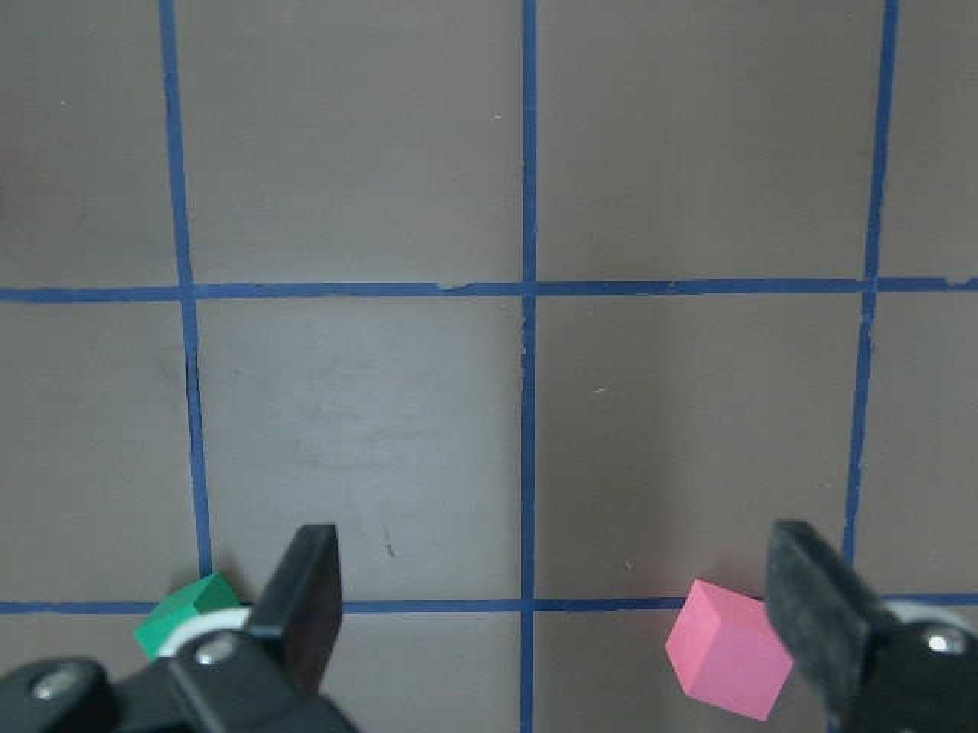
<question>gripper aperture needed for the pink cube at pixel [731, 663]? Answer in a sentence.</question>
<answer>My estimate is 0.081m.</answer>
